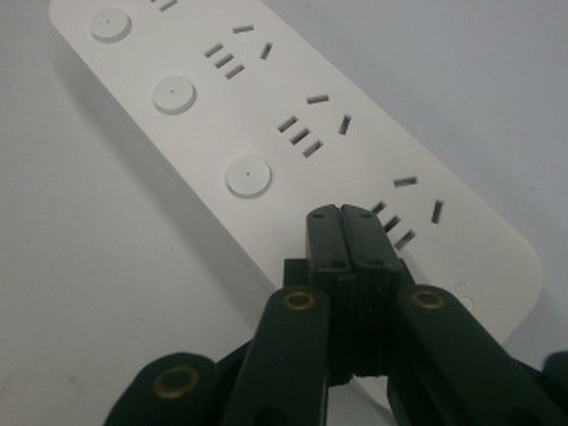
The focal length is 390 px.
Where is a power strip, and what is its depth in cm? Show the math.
Pixel: (281, 146)
Edges: (226, 226), (356, 85)
Span in the image = sqrt((356 - 226)^2 + (226 - 85)^2) = 192 px
Actual span: about 6.7 cm
Depth = focal length * actual span / span in the image = 390 * 6.7 / 192 = 13.6 cm
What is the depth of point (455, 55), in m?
0.178
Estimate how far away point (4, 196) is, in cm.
15.8
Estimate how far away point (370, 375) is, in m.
0.078
